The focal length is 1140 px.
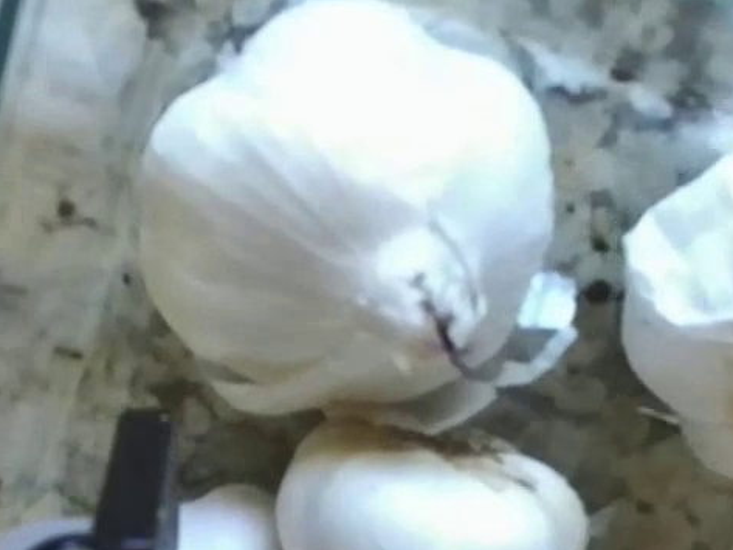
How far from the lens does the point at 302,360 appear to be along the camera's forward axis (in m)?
0.163

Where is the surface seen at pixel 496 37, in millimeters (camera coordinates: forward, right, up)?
(191, 21, 38)

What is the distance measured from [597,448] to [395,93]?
0.084m

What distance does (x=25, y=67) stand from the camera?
0.621 ft

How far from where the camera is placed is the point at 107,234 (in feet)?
0.645

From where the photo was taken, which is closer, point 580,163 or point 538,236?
point 538,236

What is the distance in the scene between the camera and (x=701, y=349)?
0.169m

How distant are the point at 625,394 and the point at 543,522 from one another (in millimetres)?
48

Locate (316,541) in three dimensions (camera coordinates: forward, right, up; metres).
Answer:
(0.163, -0.007, -0.039)

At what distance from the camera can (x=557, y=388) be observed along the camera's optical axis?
20.5 centimetres

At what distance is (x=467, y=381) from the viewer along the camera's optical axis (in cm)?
16.9

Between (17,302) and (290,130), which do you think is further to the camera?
(17,302)

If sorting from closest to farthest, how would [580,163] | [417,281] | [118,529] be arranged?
[118,529] < [417,281] < [580,163]

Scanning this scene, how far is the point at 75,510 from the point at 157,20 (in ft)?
0.299

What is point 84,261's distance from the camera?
0.198m

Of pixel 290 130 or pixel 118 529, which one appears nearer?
pixel 118 529

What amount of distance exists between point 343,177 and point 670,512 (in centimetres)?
10.1

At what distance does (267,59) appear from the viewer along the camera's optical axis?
0.533 feet

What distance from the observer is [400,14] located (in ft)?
0.570

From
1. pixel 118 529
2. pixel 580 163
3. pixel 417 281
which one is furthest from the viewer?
pixel 580 163

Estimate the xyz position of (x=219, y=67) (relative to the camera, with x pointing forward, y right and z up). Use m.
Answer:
(0.190, -0.025, 0.034)

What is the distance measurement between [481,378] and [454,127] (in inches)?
1.50

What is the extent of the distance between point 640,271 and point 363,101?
50mm
